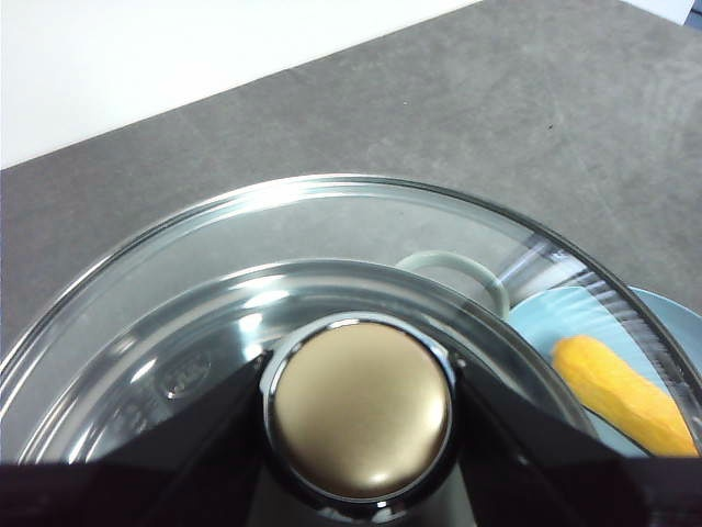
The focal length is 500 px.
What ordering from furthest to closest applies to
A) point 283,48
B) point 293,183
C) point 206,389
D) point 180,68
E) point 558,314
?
point 283,48
point 180,68
point 558,314
point 293,183
point 206,389

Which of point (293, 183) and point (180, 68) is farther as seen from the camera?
point (180, 68)

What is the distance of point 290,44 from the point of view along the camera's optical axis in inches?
25.11

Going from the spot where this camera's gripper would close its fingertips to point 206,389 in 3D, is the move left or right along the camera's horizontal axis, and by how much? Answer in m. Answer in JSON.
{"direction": "left", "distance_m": 0.050}

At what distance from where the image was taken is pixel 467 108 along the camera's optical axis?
60.2 centimetres

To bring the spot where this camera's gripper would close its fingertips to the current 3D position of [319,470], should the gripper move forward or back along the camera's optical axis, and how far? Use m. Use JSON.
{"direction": "back", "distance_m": 0.030}

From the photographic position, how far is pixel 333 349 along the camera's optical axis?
0.104m

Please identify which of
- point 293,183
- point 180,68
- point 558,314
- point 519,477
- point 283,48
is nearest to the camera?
point 519,477

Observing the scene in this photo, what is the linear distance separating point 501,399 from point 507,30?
75.4 cm

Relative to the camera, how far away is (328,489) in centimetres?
9.1

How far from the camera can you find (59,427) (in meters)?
0.150

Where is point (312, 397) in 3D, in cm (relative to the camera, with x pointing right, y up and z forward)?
(-0.9, -2.7, 10.0)

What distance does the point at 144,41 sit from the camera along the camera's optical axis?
20.59 inches

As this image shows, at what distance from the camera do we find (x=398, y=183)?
7.88 inches

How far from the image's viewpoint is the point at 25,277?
431mm

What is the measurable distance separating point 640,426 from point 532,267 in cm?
20.5

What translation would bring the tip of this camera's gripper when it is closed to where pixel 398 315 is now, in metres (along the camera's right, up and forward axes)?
(0.014, 0.010, 0.062)

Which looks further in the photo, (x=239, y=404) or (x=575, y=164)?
(x=575, y=164)

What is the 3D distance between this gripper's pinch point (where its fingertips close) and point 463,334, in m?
0.065

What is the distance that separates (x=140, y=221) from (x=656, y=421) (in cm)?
44.9

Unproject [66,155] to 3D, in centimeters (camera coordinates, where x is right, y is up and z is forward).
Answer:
(-31.3, 11.6, 53.5)

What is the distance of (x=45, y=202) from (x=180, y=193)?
12.9 centimetres

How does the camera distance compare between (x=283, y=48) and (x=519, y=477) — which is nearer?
(x=519, y=477)

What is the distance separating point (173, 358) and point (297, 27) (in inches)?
22.34

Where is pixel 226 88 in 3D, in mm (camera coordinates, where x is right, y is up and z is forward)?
(-165, 218, 621)

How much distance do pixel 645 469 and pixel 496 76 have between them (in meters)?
0.664

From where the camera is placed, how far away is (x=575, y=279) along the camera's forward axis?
0.598 feet
